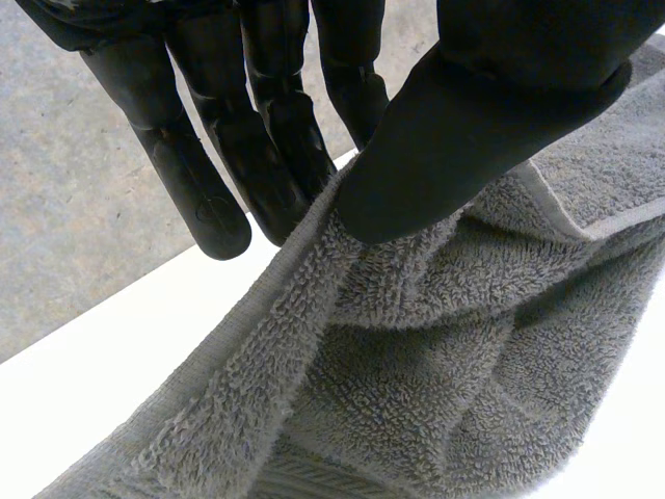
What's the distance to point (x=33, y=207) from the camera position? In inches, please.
around 22.0 in
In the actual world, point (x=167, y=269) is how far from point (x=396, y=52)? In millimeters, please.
around 574 mm
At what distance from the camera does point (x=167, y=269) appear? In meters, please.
around 0.627 m
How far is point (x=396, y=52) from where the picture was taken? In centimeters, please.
around 77.4 cm
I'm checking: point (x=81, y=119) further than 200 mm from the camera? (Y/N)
Y
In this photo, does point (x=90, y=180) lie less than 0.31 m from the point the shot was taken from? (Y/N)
N
